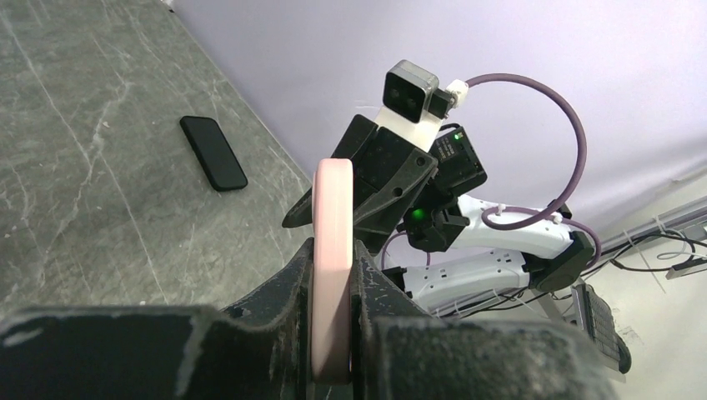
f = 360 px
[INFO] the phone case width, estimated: 1.1 cm
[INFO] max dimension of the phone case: 6.5 cm
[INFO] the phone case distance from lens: 11.1 cm
